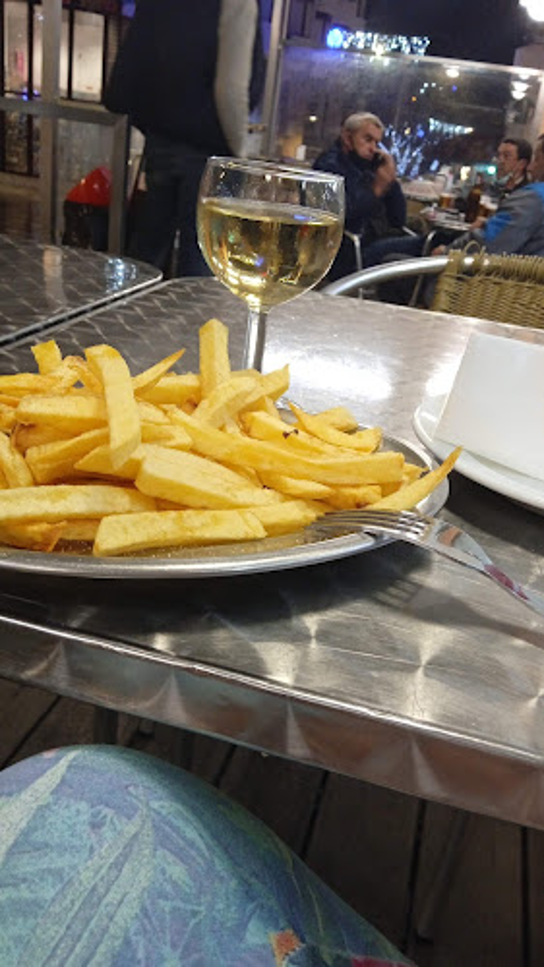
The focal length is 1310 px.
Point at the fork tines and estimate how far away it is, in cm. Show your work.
Pixel: (376, 521)
Edge pixels: (316, 521), (430, 521)
Apparent size = 430 - 316 = 114 px
True size ≈ 4.7 cm
Depth = focal length · true size / apparent size = 1310 · 4.7 / 114 = 54.0 cm
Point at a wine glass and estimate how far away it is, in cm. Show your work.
Pixel: (268, 234)
Edge pixels: (260, 368), (272, 163)
Apparent size = √((272 - 260)² + (368 - 163)²) = 205 px
True size ≈ 9.9 cm
Depth = focal length · true size / apparent size = 1310 · 9.9 / 205 = 63.3 cm
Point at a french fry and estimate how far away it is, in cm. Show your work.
Pixel: (291, 461)
Edge pixels: (173, 418), (399, 476)
Apparent size = √((399 - 173)² + (476 - 418)²) = 233 px
True size ≈ 9.7 cm
Depth = focal length · true size / apparent size = 1310 · 9.7 / 233 = 54.5 cm
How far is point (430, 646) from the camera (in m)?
0.53
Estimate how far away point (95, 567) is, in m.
0.52
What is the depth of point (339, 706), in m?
0.51
